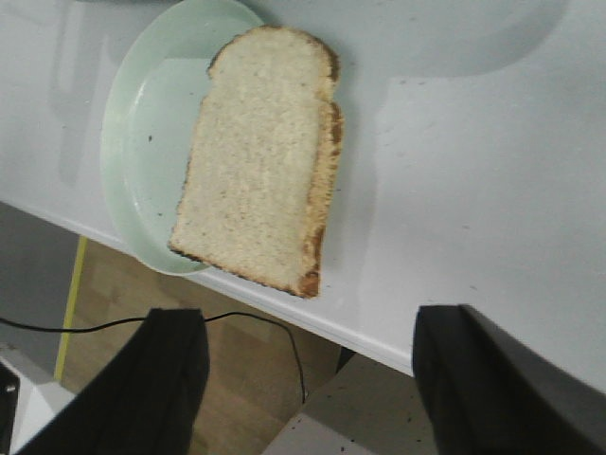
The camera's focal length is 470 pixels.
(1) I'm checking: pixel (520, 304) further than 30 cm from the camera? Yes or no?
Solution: No.
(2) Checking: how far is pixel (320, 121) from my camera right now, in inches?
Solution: It's 9.1 in away.
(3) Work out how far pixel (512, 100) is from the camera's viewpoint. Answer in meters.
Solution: Close to 0.215 m.
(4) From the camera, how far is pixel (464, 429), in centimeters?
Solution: About 8.0 cm.
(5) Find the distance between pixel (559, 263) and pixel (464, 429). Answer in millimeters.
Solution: About 145 mm.
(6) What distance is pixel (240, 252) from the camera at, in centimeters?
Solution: 25.4 cm from the camera.
